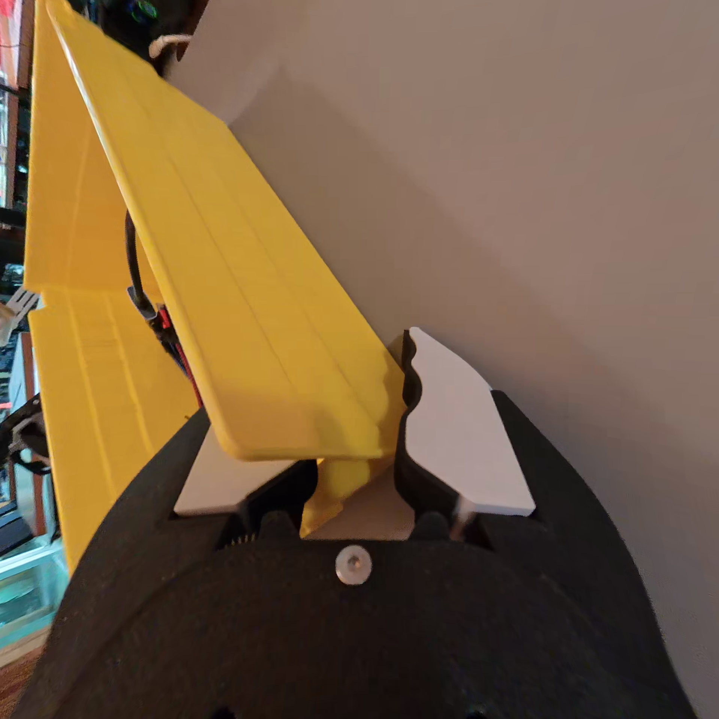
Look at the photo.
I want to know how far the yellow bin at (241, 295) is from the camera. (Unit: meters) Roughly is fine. 0.10 m
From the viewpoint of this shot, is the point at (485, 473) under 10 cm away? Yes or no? Yes
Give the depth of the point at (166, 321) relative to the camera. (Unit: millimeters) 241 mm
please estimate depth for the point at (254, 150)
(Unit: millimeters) 220 mm
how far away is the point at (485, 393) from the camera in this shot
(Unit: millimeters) 92 mm
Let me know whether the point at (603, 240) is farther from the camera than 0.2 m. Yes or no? No
